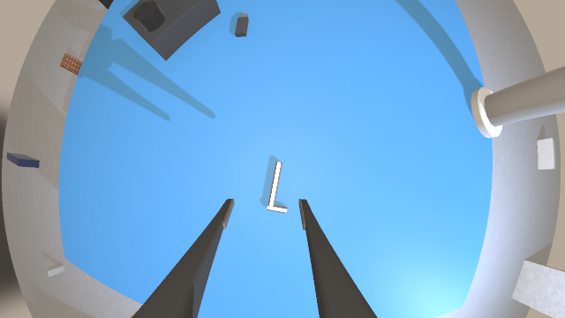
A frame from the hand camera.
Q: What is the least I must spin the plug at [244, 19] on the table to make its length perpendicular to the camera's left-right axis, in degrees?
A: Approximately 2°.
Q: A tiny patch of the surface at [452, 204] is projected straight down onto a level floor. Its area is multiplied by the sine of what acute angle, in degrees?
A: Approximately 90°.
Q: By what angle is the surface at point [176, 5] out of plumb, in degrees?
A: Approximately 90°.
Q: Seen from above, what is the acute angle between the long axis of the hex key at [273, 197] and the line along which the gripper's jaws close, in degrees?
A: Approximately 79°.
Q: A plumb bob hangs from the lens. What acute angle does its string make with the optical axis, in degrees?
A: Approximately 4°.
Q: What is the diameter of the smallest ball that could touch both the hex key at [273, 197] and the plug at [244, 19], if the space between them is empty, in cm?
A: Approximately 17 cm.
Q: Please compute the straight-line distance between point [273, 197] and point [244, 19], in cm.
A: Approximately 23 cm.
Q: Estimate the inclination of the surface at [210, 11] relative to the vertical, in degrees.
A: Approximately 0°.
